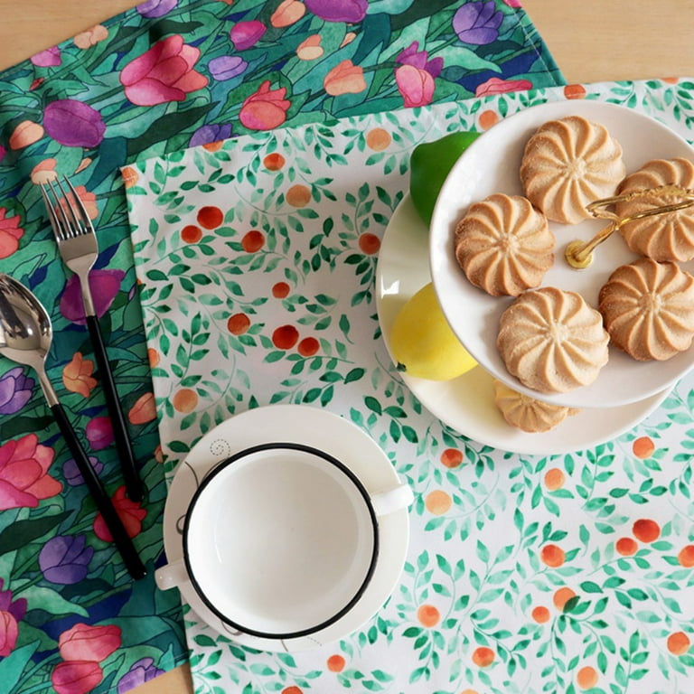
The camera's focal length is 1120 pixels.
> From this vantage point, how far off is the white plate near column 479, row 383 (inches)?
The white plate near column 479, row 383 is at a depth of 27.4 inches.
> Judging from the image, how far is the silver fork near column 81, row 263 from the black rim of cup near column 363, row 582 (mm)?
Going straight from the silver fork near column 81, row 263 to the black rim of cup near column 363, row 582 covers 274 millimeters.
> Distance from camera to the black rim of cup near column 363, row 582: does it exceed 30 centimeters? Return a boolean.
True
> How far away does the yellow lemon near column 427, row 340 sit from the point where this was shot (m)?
The distance from the camera to the yellow lemon near column 427, row 340 is 0.649 meters.
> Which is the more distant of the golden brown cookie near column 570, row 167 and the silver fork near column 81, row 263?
Of the golden brown cookie near column 570, row 167 and the silver fork near column 81, row 263, the more remote from the camera is the silver fork.
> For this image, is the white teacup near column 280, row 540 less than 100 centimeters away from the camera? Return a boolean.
True
